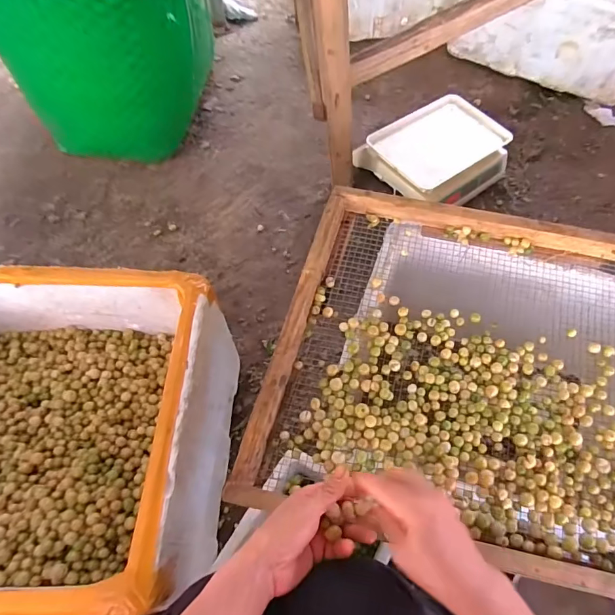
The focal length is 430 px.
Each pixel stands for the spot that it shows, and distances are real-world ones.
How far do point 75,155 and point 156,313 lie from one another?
0.713 meters

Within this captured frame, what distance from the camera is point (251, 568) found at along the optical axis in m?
0.322

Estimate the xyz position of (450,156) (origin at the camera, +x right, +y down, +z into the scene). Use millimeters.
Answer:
(368, -369, 1068)

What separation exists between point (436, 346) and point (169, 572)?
42.5 centimetres

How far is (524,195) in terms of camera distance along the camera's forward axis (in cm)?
111.6

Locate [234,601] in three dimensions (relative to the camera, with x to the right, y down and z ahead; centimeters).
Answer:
(-5.3, 22.4, 30.9)

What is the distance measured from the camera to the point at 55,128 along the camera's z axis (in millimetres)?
1199

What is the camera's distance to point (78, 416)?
66.0 centimetres

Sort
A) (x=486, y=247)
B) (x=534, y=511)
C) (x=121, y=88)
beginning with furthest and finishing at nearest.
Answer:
(x=121, y=88) → (x=486, y=247) → (x=534, y=511)

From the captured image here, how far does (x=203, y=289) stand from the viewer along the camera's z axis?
0.657 metres

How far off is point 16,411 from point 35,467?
104 millimetres

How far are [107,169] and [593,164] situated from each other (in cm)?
129.2

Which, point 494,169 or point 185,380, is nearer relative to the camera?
point 185,380

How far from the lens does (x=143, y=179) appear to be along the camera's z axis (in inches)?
46.13

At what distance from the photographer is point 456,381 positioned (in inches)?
20.53

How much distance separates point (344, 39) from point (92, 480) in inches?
32.70

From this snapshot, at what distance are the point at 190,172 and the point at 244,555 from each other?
1012 mm

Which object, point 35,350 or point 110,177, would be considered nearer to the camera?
point 35,350

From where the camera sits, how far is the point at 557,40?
120.9 cm

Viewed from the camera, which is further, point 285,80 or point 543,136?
point 285,80

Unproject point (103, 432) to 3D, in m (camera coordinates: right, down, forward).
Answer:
(-0.284, 0.186, 0.640)

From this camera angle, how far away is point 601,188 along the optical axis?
1.093 metres

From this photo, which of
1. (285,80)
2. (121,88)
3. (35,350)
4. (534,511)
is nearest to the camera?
(534,511)
